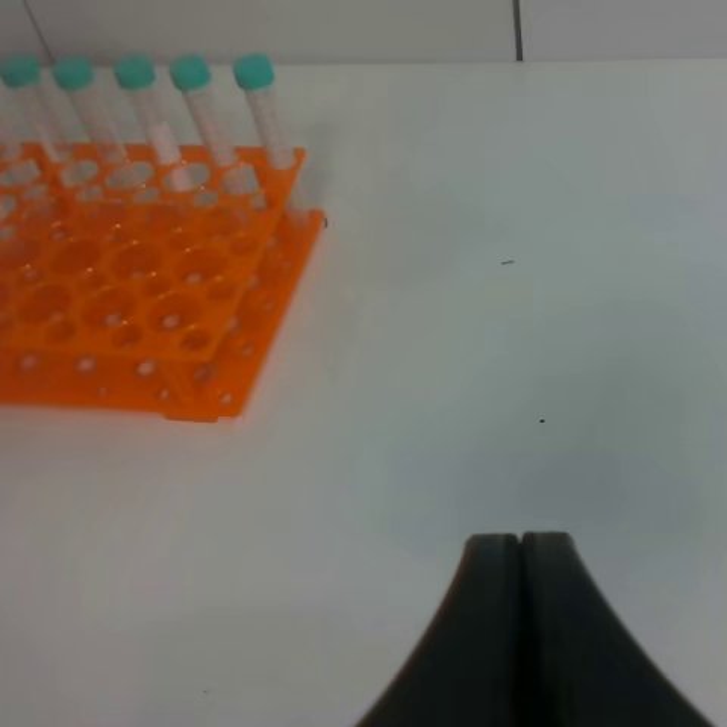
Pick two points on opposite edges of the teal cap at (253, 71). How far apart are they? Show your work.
True size ≈ 2.0 cm
Edges: (234, 76), (271, 67)
Size in pixels = √((271 - 234)² + (76 - 67)²) = 38 px
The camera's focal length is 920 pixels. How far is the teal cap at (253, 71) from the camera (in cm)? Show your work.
Distance from the camera = focal length · true size / size in pixels = 920 · 2.0 / 38 = 48.4 cm
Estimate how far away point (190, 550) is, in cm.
44.2
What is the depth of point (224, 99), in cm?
69.7
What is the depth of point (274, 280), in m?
0.535
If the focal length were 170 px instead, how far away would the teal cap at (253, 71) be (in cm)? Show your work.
Distance from the camera = focal length · true size / size in pixels = 170 · 2.0 / 38 = 8.9 cm
